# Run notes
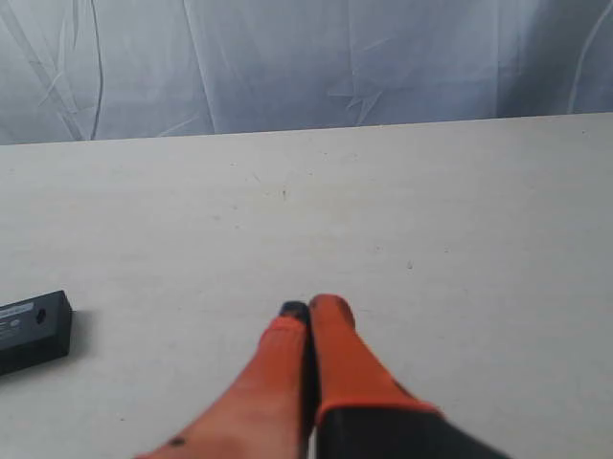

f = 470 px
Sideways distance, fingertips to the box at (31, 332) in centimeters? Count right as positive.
-19.9
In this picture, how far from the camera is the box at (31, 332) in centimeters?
34.9
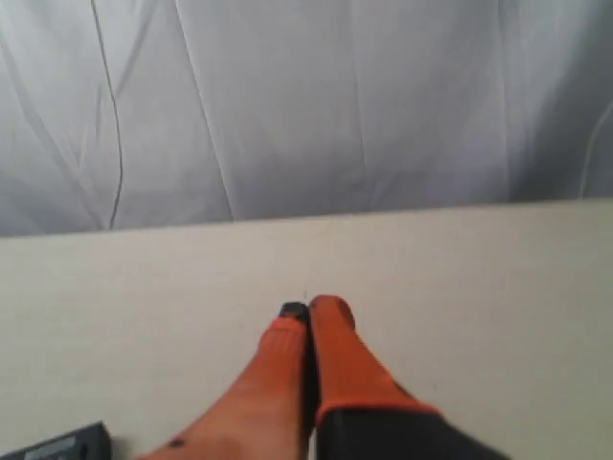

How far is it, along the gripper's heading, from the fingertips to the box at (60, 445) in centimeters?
19.4
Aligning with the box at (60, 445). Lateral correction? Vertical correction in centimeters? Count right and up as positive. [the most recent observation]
[-19.6, -23.7]
